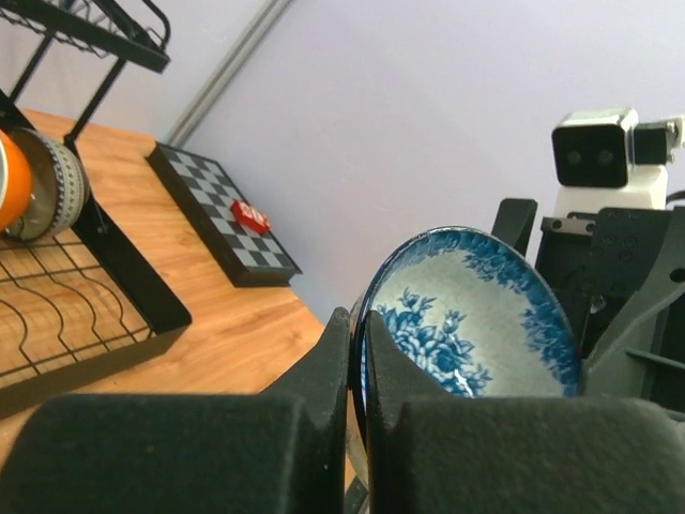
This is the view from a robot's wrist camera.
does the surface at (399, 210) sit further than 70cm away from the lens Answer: Yes
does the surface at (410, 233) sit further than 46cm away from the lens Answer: Yes
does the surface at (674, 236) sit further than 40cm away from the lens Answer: No
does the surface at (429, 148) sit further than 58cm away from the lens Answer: Yes
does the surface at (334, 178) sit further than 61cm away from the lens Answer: Yes
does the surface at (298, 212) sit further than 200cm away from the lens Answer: No
